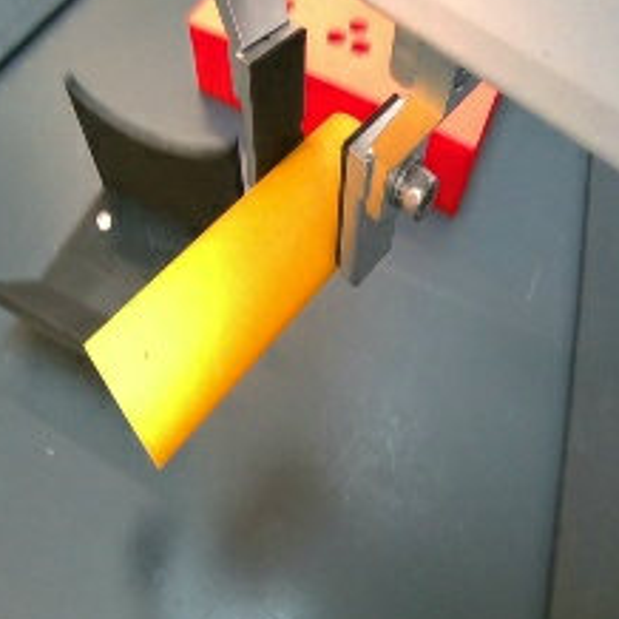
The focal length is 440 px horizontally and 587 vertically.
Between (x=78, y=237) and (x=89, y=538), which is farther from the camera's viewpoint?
(x=78, y=237)

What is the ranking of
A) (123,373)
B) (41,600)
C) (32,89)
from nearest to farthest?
1. (123,373)
2. (41,600)
3. (32,89)

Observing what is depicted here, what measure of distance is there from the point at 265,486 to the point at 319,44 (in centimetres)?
23.5

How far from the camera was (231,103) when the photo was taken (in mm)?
368

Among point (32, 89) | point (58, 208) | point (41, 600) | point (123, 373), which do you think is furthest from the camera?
point (32, 89)

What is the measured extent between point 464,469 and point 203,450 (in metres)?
0.143

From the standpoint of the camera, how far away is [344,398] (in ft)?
0.854

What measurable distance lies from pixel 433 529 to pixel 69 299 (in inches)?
9.36

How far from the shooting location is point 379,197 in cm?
12.0

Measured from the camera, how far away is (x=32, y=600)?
0.214 metres

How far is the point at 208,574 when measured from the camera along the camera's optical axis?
8.67 inches

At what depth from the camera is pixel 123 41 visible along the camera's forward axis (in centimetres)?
40.9

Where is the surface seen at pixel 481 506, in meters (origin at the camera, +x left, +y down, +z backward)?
(-0.090, 0.078, -0.236)

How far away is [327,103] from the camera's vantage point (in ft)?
1.037

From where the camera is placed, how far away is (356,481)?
241 millimetres

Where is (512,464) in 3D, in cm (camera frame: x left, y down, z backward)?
(-11.1, 6.3, -24.5)

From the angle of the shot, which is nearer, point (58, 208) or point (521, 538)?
point (521, 538)

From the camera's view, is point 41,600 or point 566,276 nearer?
point 41,600

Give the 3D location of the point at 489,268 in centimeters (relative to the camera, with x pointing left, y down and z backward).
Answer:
(-12.1, -2.1, -30.1)

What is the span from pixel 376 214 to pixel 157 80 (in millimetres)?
331

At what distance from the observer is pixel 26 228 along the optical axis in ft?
1.024

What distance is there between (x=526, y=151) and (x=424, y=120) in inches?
11.10

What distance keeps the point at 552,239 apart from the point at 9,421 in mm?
359
